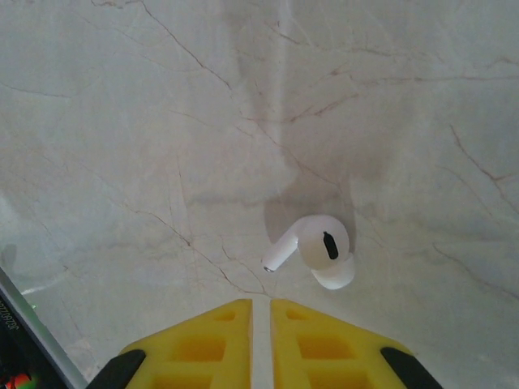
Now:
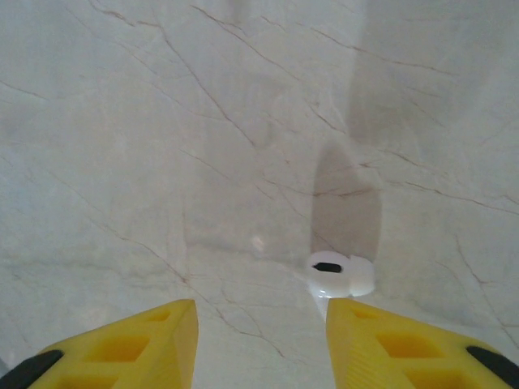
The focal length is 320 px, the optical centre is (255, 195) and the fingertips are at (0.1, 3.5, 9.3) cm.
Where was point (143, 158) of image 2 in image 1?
[142, 127]
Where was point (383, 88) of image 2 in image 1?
out of view
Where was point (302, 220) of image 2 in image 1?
[283, 152]
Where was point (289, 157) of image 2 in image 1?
[260, 88]
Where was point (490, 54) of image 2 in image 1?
out of view
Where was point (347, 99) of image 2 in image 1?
[305, 6]
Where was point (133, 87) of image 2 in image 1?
[128, 63]
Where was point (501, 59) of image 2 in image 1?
out of view
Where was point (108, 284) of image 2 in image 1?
[130, 261]
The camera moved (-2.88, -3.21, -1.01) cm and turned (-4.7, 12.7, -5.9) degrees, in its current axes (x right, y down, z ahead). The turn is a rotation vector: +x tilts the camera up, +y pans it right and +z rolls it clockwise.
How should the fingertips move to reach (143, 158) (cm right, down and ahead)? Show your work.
In image 1: (142, 127)
Lens distortion: small
Without the rotation = (142, 127) rotated by (4.7, -12.7, 5.9) degrees = (60, 73)
Shift in y = 73 − 158 = -85 px
Pixels from centre = 73 − 195 = -122 px
Depth = (focal length × move down − pixels from centre × move ahead) ÷ shift = (320 × (-3.21) − (-122) × (-1.01)) ÷ (-85) = (-1027.2 − 123.22) ÷ (-85) = -1150.42 ÷ (-85) = 13.5 cm
Right of the camera = (x − centre x) × depth ÷ focal length = (143 − 255) × 13.5 ÷ 320 = -4.7 cm
Down from the camera = (y − centre y) × depth ÷ focal length = (158 − 195) × 13.5 ÷ 320 = -1.6 cm
From the fingertips = (right, down, depth) − fingertips = (-4.7, -1.6, 13.5) − (0.1, 3.5, 9.3) = (-4.8, -5.1, 4.2) cm
Between the fingers? no
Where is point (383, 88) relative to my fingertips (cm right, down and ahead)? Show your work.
In image 1: out of view, so can't triangulate
Depth ≈ 9.6 cm
Right of the camera = (x − centre x) × depth ÷ focal length = (383 − 255) × 9.6 ÷ 320 = 3.8 cm
Down from the camera = (y − centre y) × depth ÷ focal length = (88 − 195) × 9.6 ÷ 320 = -3.2 cm
From the fingertips = (right, down, depth) − fingertips = (3.8, -3.2, 9.6) − (0.1, 3.5, 9.3) = (3.7, -6.7, 0.3) cm
Between the fingers? no
